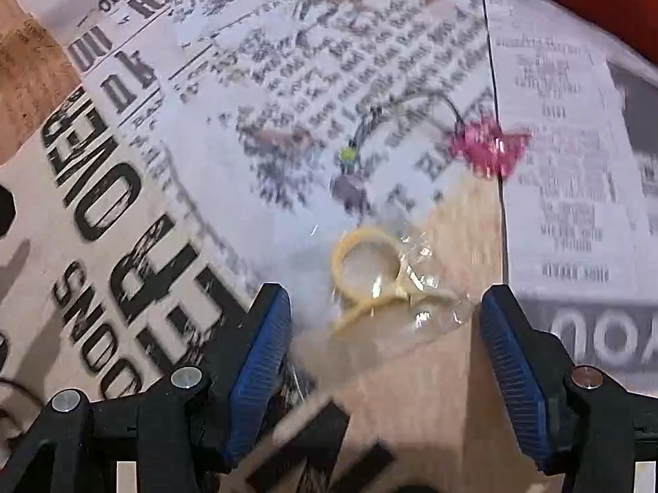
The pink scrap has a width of 2.4 cm.
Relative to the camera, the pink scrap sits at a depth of 15.0 cm.
